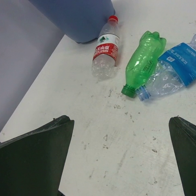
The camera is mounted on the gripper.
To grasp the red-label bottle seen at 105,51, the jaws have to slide left.
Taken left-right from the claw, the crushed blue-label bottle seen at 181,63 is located 11.9 centimetres to the right.
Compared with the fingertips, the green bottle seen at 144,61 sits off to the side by 4.9 centimetres to the right.
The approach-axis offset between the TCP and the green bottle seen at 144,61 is 23.4 centimetres.
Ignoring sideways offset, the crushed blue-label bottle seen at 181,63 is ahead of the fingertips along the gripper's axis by 20.2 centimetres.
